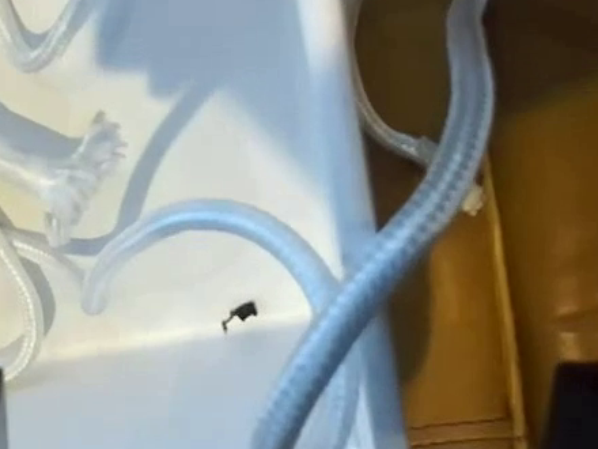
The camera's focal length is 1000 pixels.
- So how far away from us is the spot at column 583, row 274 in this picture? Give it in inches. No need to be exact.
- about 14 in
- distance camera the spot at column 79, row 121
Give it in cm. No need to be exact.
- about 32 cm
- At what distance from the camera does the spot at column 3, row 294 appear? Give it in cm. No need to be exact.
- about 34 cm
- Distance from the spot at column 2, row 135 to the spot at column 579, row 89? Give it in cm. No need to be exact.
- about 18 cm
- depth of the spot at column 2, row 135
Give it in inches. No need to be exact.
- about 12 in
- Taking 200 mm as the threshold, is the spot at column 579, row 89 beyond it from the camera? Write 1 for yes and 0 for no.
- 1
